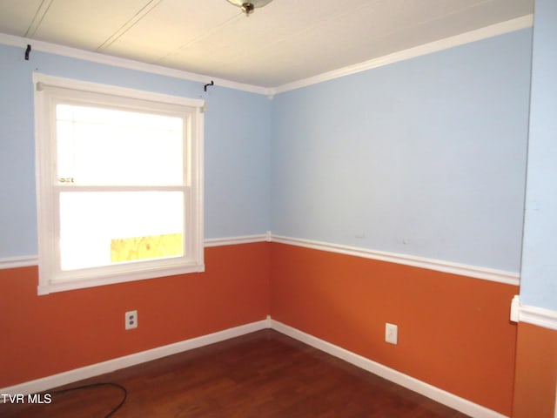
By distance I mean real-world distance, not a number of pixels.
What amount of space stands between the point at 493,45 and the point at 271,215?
7.50 feet

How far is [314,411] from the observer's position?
236 centimetres

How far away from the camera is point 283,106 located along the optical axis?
3.53 metres

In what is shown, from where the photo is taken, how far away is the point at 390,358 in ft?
8.93

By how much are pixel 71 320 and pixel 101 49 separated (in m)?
1.91

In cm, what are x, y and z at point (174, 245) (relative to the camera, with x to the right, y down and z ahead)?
(-90, 31, 320)

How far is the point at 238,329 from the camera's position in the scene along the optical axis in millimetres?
3521

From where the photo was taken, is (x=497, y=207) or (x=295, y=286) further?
(x=295, y=286)

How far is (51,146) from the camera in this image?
8.36 feet

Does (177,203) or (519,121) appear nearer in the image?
(519,121)

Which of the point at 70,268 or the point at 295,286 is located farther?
the point at 295,286

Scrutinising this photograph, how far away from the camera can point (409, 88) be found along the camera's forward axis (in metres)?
2.56

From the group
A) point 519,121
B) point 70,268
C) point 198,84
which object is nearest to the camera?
point 519,121

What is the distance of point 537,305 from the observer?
1562mm

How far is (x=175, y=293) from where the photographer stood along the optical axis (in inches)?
123

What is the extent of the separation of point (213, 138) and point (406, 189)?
5.57ft

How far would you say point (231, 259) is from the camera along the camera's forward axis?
3465mm

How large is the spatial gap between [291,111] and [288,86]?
236mm

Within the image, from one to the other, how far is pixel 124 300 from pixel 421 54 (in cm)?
279

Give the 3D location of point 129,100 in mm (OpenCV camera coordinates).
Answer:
(-1143, -830, 2844)

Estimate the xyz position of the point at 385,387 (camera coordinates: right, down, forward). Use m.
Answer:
(0.75, 1.26, 2.62)

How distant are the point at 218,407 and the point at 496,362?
172 cm

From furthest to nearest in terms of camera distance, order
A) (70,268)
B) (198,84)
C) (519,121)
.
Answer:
(198,84) > (70,268) > (519,121)
